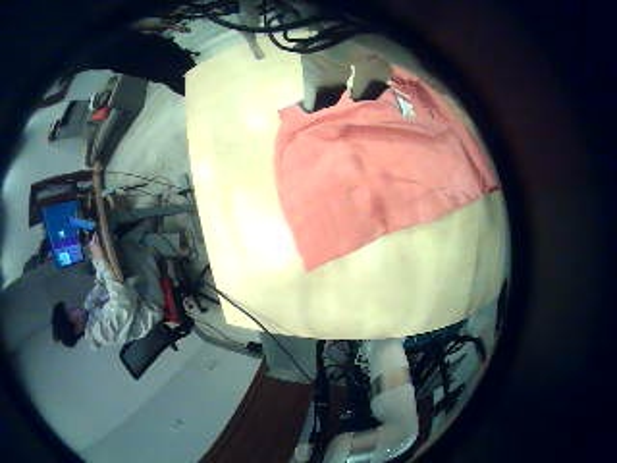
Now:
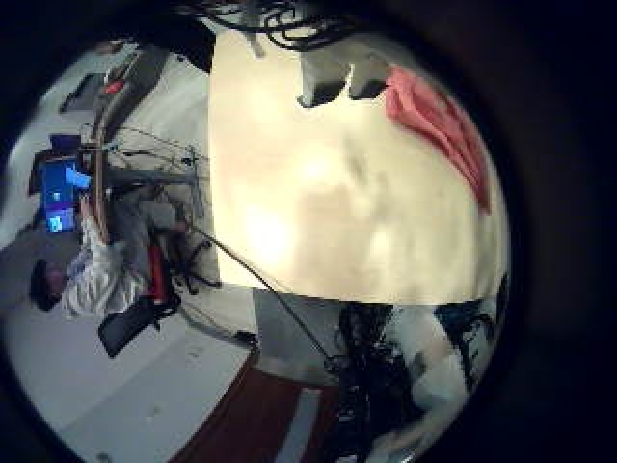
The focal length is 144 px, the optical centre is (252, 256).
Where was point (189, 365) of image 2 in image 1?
[207, 378]
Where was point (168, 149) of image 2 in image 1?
[164, 178]
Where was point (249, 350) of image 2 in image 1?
[261, 358]
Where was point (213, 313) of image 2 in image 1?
[224, 327]
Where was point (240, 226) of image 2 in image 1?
[235, 289]
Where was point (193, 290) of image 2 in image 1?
[204, 308]
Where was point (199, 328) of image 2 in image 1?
[213, 343]
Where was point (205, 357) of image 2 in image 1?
[220, 369]
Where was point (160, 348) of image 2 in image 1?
[179, 365]
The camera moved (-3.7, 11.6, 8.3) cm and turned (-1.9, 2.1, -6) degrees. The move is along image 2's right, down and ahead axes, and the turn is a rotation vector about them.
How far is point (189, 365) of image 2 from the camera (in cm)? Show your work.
Match in image 1: (207, 378)
Lens distortion: too large to triangulate
Depth ≈ 117.7 cm
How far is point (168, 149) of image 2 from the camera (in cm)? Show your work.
Match in image 1: (164, 178)
Lens distortion: too large to triangulate
Depth ≈ 112.8 cm
